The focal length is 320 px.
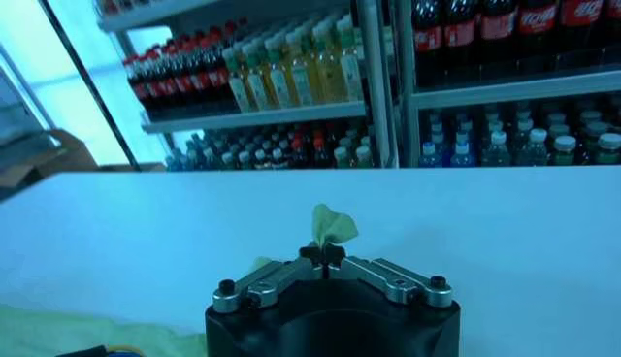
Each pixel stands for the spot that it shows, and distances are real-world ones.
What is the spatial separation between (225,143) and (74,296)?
0.781 m

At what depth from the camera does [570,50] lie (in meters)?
0.657

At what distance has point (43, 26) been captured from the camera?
1928mm

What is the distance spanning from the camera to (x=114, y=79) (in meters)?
1.980

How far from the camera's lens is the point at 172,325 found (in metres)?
0.381

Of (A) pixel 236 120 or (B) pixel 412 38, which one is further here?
(A) pixel 236 120

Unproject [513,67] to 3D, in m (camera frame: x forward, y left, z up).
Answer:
(0.708, -0.449, 0.253)

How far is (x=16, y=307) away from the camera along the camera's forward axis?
1.515 ft

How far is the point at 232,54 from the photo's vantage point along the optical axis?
2.969 ft

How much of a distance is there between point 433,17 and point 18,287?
0.920 metres

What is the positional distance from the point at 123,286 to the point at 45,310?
0.110 meters

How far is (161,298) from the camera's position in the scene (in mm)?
421

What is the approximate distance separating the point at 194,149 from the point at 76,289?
0.803 meters

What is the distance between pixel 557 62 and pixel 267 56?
0.694 meters

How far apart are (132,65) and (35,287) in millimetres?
789

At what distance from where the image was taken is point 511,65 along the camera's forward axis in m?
0.706

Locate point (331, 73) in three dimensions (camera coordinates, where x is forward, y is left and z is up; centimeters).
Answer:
(82.6, -4.5, 27.8)

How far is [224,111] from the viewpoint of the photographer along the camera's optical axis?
103.3 cm

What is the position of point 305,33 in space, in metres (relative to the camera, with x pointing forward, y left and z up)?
(0.841, 0.023, 0.389)
